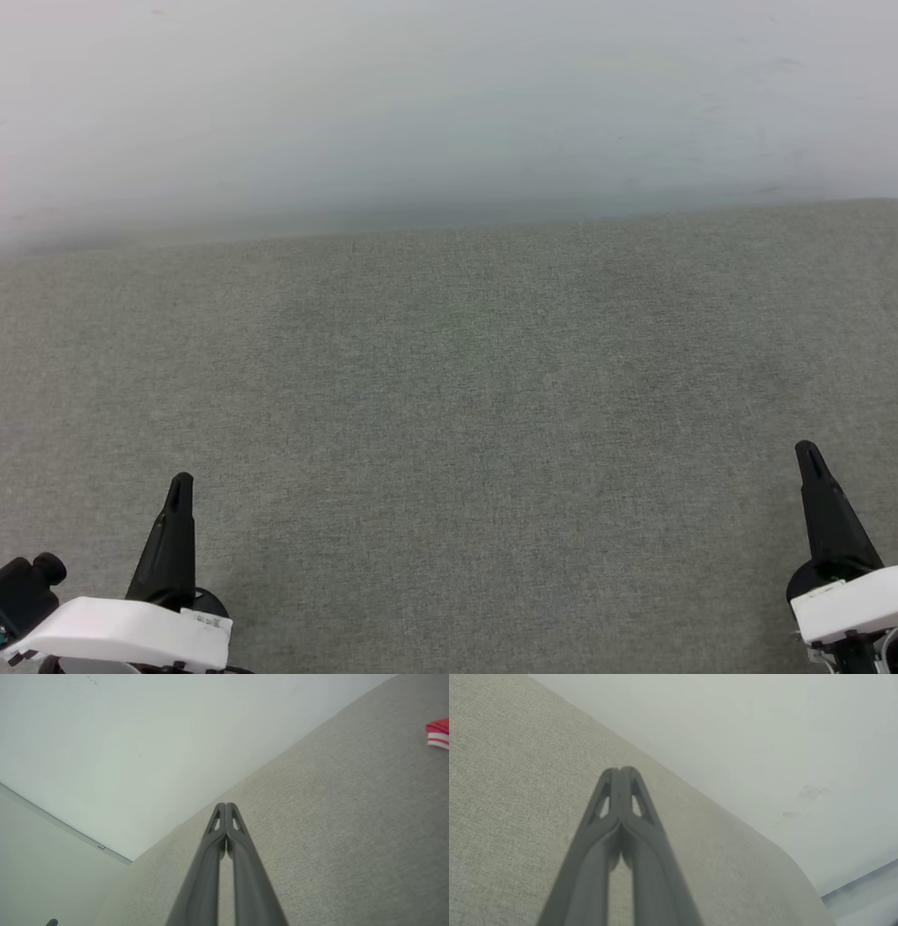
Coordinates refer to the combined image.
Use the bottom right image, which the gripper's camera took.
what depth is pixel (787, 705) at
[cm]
68.9 cm
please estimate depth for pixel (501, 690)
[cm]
30.0 cm
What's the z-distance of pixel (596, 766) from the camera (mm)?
345 mm
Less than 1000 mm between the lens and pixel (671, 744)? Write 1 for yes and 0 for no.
1
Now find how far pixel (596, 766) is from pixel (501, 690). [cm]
13.3 cm
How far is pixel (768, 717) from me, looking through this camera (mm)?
704 mm
